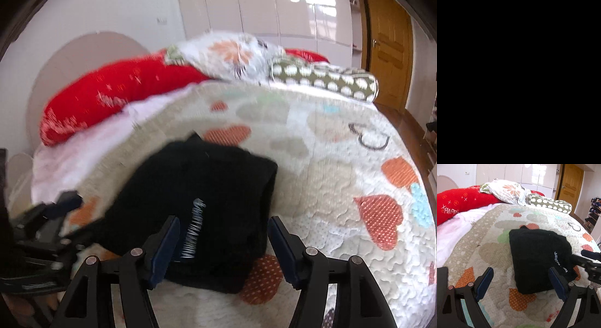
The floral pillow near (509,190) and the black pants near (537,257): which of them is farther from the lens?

floral pillow

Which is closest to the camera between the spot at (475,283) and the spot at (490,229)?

spot at (475,283)

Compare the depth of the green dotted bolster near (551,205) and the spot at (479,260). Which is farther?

green dotted bolster near (551,205)

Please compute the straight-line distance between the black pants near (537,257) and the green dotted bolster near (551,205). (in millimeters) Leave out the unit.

598

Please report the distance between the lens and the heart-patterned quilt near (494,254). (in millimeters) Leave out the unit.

219

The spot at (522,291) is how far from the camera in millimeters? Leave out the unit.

120

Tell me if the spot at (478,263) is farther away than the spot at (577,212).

No.

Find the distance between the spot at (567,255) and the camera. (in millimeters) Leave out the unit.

186

